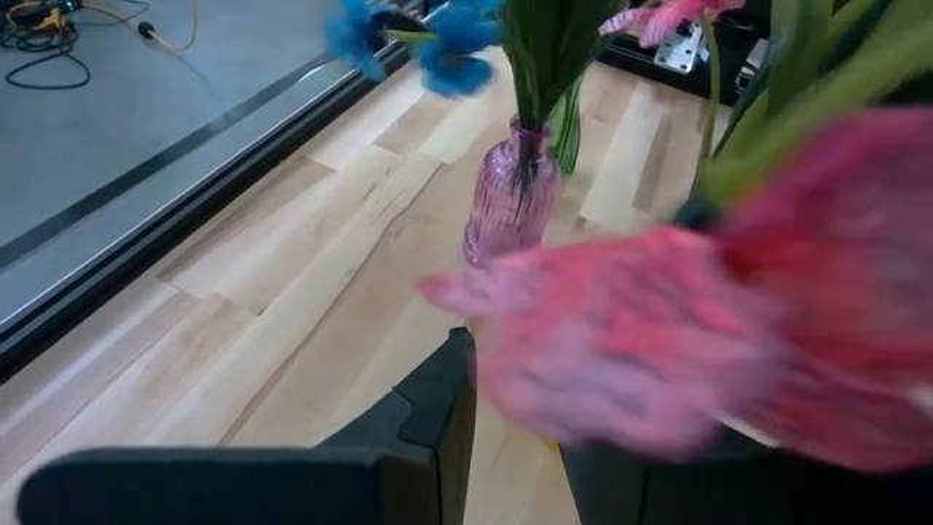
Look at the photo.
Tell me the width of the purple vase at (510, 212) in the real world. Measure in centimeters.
5.8
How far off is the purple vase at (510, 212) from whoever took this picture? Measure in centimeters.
34.2
